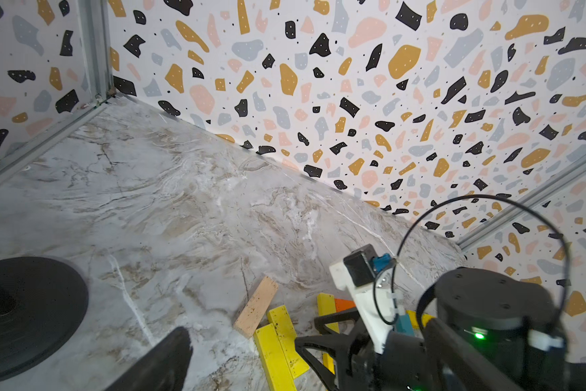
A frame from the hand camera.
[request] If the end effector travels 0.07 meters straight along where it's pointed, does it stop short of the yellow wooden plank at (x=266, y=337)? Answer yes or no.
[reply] Yes.
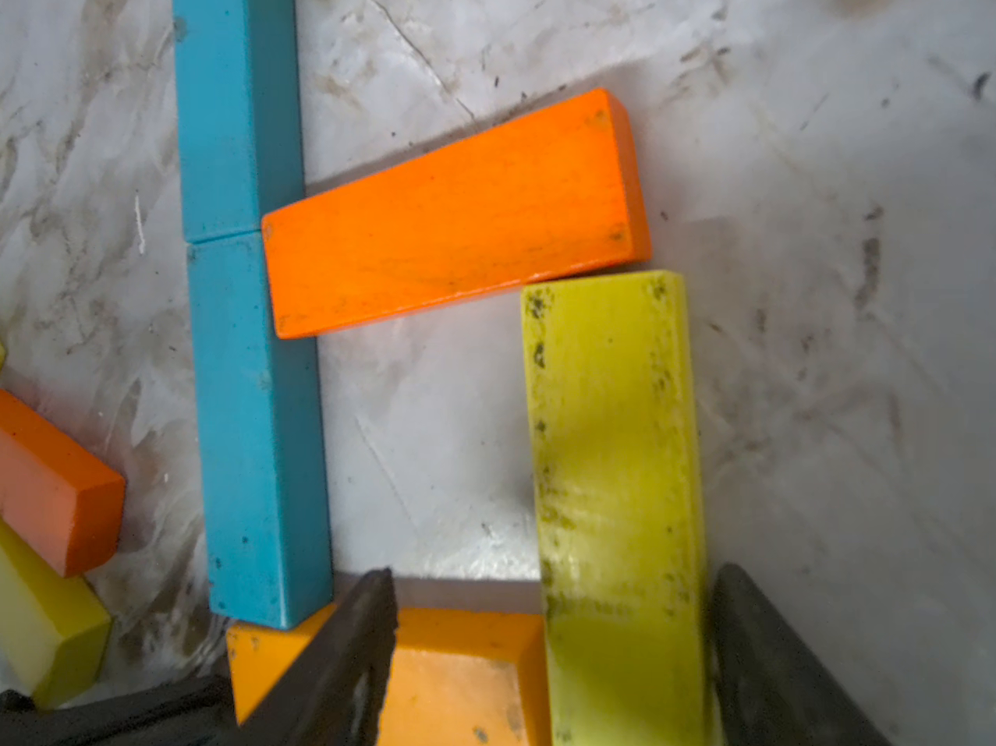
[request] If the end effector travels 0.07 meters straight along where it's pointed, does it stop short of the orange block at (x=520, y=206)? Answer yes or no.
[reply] No.
